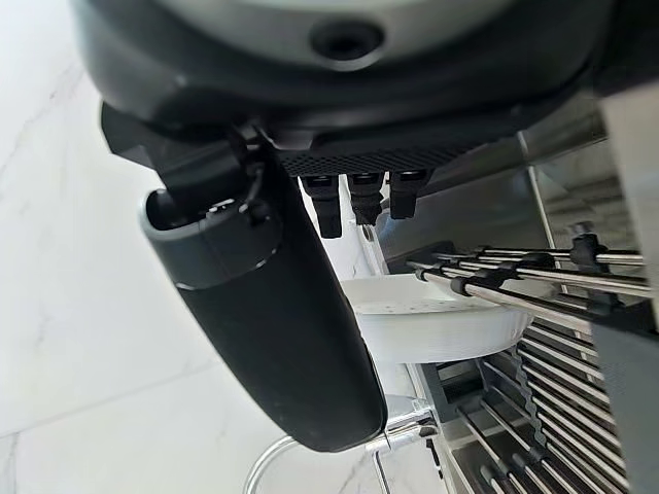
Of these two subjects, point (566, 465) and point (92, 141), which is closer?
point (566, 465)

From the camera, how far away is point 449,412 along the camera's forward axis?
0.356 meters

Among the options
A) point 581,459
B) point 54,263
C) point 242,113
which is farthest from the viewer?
point 54,263

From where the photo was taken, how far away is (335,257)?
0.508 meters

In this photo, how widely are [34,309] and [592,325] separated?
2.251 ft

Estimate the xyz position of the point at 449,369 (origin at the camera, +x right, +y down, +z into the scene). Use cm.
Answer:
(14.0, 13.0, 35.4)

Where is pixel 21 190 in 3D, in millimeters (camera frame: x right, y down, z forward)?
(-492, -104, 495)

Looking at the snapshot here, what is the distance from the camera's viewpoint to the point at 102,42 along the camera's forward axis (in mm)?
41

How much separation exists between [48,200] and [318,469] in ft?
2.048

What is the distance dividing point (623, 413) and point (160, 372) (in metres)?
0.561

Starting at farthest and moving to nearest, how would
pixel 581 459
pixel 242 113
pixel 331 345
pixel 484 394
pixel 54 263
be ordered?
pixel 54 263 > pixel 484 394 > pixel 581 459 > pixel 331 345 > pixel 242 113

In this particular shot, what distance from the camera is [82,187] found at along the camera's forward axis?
49.8 centimetres

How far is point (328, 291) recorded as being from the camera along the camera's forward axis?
0.227 feet

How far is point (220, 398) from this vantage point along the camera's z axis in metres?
0.506

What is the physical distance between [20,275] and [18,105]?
0.275 metres

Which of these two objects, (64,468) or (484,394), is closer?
(484,394)

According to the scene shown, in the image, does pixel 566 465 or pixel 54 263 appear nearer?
pixel 566 465

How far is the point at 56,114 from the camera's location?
0.497 metres

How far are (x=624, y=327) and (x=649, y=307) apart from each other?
0.010m

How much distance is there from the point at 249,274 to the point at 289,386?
30mm

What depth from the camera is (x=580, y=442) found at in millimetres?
226

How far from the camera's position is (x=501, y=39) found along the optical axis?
4.1 centimetres

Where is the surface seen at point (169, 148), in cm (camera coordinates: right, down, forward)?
(-2.6, -1.8, 5.1)
